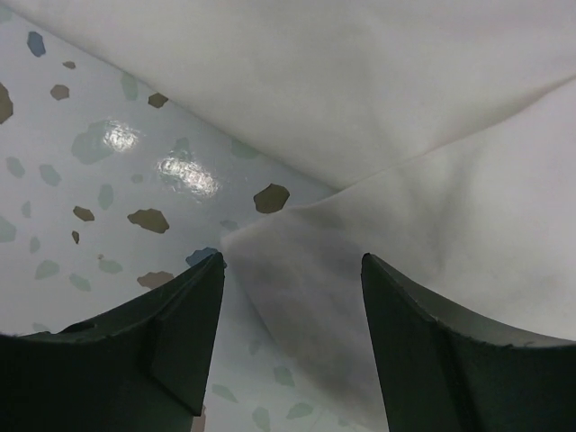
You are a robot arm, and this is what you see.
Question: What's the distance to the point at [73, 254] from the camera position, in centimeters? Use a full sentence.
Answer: The point at [73, 254] lies at roughly 16.8 cm from the camera.

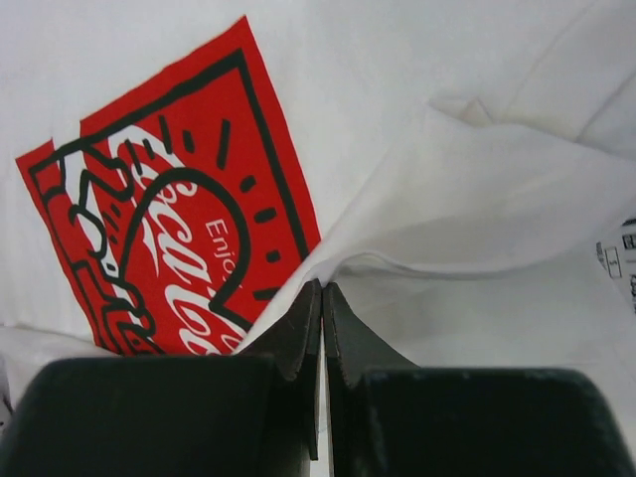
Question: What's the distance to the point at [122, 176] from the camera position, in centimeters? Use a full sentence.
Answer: The point at [122, 176] lies at roughly 24.6 cm from the camera.

